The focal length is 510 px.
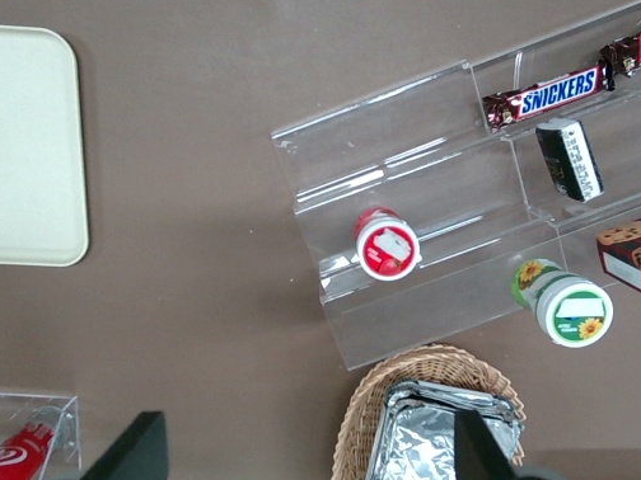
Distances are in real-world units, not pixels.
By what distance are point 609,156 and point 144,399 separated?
24.79 inches

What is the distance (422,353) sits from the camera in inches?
23.77

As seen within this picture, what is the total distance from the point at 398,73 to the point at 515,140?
15.0 cm

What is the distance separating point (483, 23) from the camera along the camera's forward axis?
20.99 inches

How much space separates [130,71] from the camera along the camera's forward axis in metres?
0.554

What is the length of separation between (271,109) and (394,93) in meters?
0.136

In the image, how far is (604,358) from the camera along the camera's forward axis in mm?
619

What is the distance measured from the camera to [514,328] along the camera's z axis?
0.612 m

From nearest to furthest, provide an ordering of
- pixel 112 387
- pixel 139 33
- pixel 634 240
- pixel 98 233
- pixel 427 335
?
pixel 634 240 < pixel 427 335 < pixel 139 33 < pixel 98 233 < pixel 112 387

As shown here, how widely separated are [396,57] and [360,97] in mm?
56

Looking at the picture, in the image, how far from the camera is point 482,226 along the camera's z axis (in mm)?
580

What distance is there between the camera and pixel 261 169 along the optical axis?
1.890 feet

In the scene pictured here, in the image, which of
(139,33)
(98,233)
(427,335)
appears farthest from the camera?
(98,233)

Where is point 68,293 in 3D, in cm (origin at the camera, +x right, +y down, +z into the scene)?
(-29.8, 6.4, 61.7)

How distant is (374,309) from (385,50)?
0.909ft

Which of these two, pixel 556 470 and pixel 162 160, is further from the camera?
pixel 556 470

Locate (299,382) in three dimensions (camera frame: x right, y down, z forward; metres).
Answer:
(-0.026, 0.181, 0.639)

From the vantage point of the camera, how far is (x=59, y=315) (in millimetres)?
626

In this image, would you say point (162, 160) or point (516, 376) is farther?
point (516, 376)

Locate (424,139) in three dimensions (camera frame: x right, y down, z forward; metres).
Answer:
(0.116, -0.113, 0.558)

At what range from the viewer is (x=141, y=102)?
22.10 inches

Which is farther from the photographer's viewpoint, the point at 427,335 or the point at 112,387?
the point at 112,387

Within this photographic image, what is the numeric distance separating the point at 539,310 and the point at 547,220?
0.150 metres
